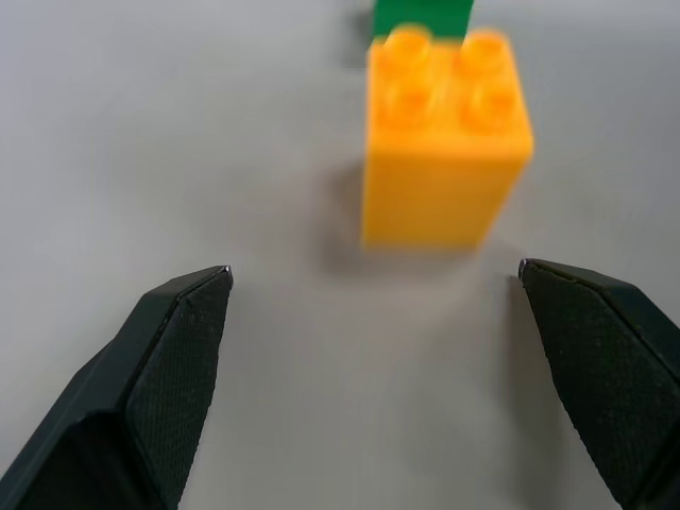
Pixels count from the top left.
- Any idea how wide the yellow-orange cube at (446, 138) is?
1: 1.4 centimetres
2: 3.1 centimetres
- 2
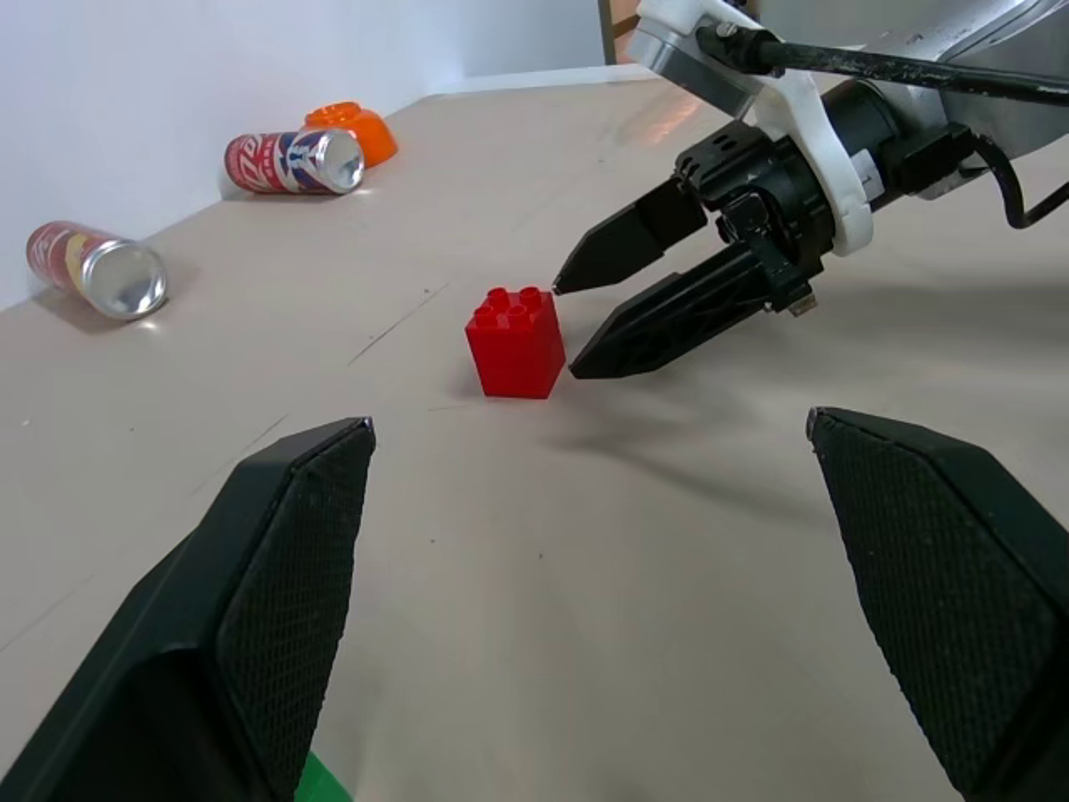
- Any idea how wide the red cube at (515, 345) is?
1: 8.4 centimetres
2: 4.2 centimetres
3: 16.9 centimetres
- 2
